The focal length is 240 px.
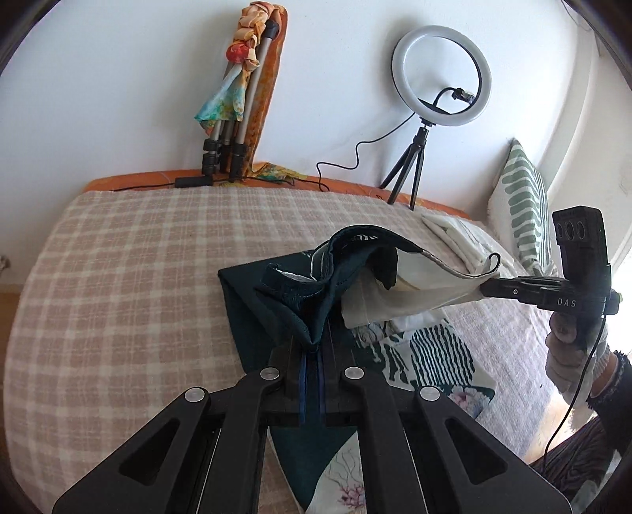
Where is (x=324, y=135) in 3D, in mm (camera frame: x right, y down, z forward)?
(24, -241, 418)

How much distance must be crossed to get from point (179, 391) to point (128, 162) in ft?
1.280

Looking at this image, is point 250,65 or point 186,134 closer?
point 250,65

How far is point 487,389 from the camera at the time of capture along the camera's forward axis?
0.192 metres

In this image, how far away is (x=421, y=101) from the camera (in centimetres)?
36.9

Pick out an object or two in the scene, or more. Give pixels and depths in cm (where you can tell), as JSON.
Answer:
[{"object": "checked bed cover", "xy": [119, 277], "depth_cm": 17.8}, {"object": "green-striped pillow", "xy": [525, 206]}, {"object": "scarf-wrapped tripod", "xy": [237, 103], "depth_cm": 27.3}]

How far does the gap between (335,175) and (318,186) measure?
7.1 centimetres

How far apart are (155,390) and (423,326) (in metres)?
0.257

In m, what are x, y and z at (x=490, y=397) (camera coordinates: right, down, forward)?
(0.199, 0.150, 0.184)

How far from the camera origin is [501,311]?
32.1cm

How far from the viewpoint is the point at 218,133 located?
1.012 ft

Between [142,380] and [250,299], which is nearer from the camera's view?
[142,380]

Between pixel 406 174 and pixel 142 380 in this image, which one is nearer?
pixel 142 380

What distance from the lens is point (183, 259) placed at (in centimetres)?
22.0

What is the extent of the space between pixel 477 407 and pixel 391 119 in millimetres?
517

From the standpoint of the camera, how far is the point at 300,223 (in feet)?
1.061

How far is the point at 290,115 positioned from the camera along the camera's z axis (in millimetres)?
368

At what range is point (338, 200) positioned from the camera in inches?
16.29
